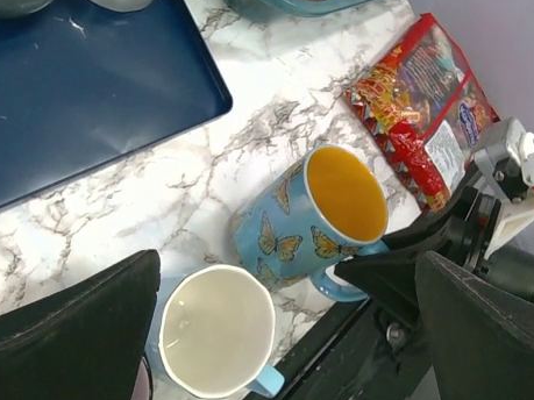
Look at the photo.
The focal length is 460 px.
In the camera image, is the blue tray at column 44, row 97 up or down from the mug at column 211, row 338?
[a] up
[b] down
[a] up
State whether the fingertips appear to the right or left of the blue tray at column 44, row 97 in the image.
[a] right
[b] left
[a] right
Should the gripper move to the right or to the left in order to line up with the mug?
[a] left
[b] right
[a] left
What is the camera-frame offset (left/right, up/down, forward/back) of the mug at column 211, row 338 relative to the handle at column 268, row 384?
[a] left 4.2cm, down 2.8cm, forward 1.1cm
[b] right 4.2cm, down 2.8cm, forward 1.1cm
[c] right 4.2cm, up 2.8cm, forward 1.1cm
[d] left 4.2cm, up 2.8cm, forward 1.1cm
[d] left 4.2cm, up 2.8cm, forward 1.1cm
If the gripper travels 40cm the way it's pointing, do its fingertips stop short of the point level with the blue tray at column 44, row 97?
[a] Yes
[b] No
[b] No
